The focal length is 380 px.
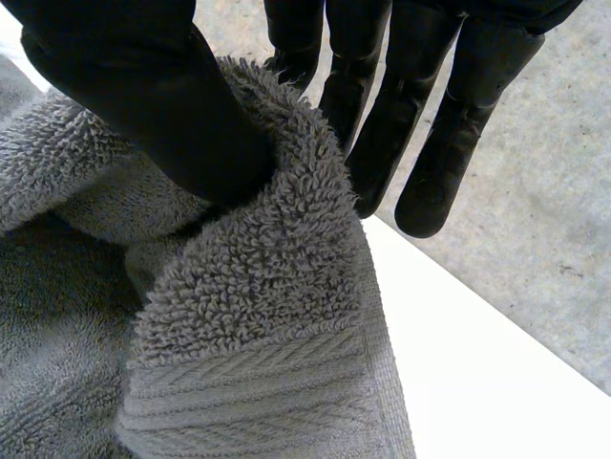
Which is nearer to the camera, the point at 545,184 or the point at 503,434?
the point at 503,434

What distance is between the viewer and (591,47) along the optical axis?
1.502ft

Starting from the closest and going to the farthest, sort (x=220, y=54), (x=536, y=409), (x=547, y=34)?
(x=536, y=409)
(x=547, y=34)
(x=220, y=54)

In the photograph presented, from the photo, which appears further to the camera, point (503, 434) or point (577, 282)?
point (577, 282)

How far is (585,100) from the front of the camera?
0.470 metres

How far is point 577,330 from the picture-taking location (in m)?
0.518

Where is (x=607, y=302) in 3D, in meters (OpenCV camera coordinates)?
(0.406, 0.101, 0.495)

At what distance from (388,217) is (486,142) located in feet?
0.597

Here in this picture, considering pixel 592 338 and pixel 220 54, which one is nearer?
pixel 592 338

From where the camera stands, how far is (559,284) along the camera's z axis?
0.518 m

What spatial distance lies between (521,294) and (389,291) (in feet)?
0.833

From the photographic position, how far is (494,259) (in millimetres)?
553

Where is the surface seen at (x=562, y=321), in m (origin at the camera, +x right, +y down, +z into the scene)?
(0.367, 0.134, 0.524)

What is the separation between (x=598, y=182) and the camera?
47.8 centimetres

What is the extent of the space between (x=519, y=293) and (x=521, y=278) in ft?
0.072

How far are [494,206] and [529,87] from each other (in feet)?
0.537

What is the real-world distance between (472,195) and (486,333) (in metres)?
0.198

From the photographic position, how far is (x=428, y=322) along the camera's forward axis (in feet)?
1.359

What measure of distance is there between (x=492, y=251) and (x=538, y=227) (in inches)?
2.72

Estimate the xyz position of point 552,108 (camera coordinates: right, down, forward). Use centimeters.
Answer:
(32.7, -15.4, 48.7)

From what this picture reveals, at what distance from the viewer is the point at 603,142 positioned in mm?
468

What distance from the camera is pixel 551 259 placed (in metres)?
0.518

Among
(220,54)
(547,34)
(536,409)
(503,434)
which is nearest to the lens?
(503,434)
